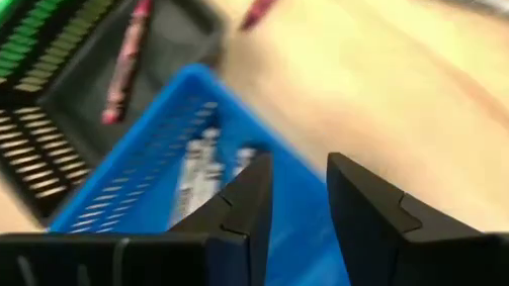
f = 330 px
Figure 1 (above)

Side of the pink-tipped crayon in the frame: left.
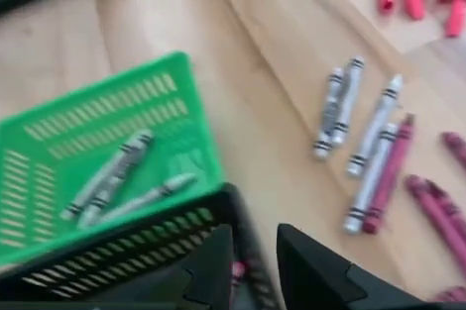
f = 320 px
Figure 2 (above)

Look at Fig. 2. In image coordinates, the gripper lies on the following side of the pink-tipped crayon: left.
